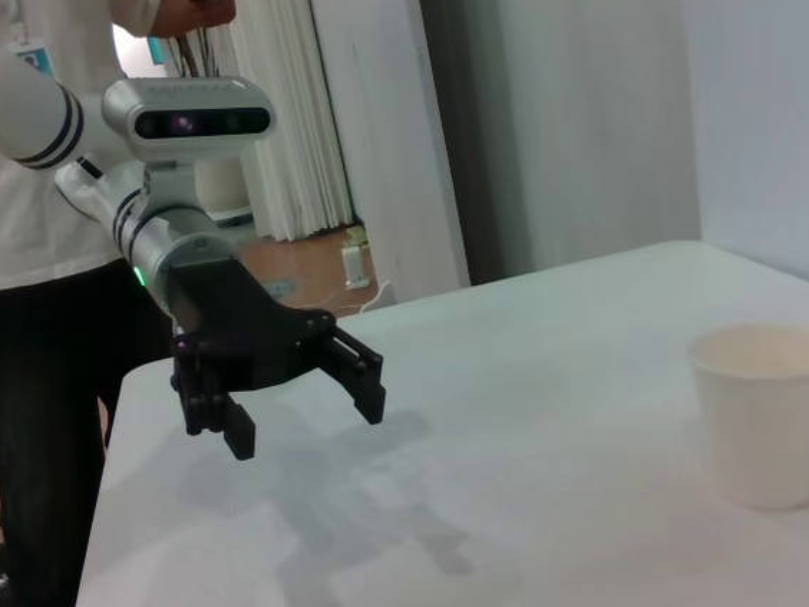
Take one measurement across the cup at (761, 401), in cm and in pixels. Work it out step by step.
True size ≈ 10.1 cm
Opposite edges: (761, 325), (761, 508)
Size in pixels = 508 - 325 = 183 px
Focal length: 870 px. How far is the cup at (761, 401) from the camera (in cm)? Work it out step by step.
Distance from the camera = focal length × true size / size in pixels = 870 × 10.1 / 183 = 48.0 cm
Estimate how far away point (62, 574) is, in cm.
111.3
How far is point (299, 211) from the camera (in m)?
4.668
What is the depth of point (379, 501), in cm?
53.7
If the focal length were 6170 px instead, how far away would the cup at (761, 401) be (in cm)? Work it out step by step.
Distance from the camera = focal length × true size / size in pixels = 6170 × 10.1 / 183 = 340.5 cm
